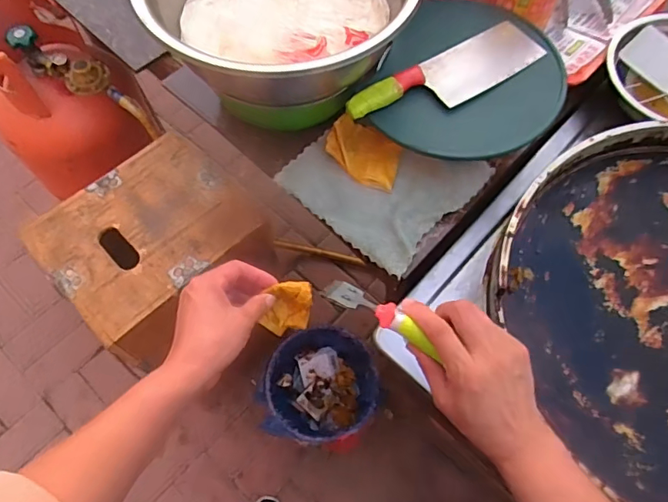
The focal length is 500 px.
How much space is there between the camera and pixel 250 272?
1.570ft

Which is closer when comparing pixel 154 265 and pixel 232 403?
pixel 154 265

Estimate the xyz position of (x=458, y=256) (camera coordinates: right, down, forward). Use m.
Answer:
(0.185, 0.009, 0.747)

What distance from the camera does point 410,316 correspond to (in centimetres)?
41.9

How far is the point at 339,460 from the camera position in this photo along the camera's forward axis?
1.28 meters

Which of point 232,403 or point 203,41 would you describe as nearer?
point 203,41

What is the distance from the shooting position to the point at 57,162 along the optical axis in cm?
116.8

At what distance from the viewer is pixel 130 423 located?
0.36 meters

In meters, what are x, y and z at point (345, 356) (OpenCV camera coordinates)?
(0.029, 0.253, 1.209)

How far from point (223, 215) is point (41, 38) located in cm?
62.9

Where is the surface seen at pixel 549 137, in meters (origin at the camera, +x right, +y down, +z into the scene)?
(0.357, -0.188, 0.831)

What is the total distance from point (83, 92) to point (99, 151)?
17.0 cm

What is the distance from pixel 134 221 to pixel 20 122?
51.5 centimetres

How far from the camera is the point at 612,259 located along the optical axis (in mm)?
693

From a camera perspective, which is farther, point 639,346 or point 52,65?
point 52,65

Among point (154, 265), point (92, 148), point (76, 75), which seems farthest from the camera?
point (92, 148)

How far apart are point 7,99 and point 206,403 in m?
0.83

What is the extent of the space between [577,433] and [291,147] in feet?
1.86

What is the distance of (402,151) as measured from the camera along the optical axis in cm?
75.2

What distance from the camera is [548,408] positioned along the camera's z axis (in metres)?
0.63

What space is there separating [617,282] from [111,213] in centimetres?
76.0

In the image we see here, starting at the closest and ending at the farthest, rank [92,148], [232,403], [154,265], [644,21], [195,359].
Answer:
1. [195,359]
2. [154,265]
3. [644,21]
4. [92,148]
5. [232,403]

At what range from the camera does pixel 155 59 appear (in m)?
0.88
